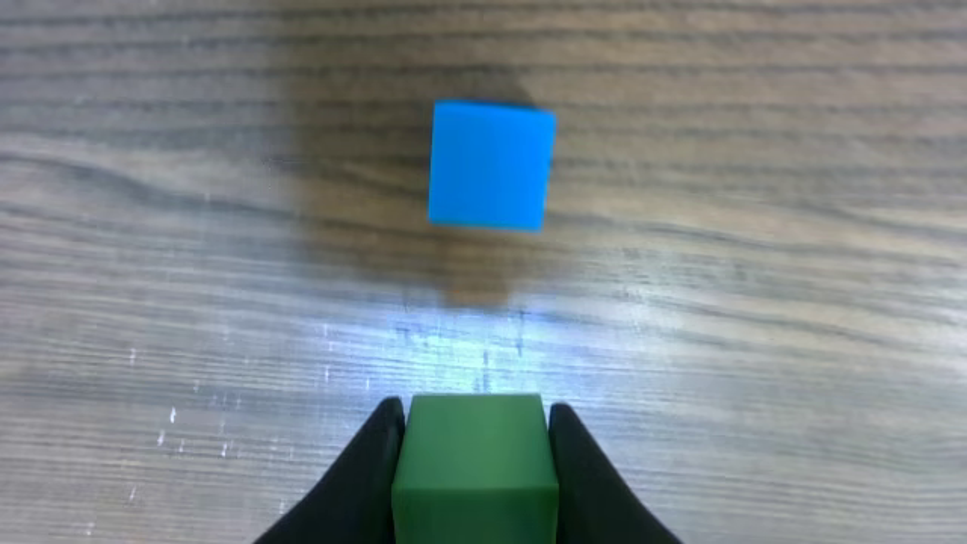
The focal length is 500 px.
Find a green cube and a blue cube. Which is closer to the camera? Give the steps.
Green cube: pixel (472, 457), depth ≈ 8.0 cm
Blue cube: pixel (490, 163), depth ≈ 10.6 cm
Compare the depths: 8.0 < 10.6
Closer: green cube
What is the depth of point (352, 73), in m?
0.12
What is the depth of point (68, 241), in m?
0.14
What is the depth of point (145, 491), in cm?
16.9
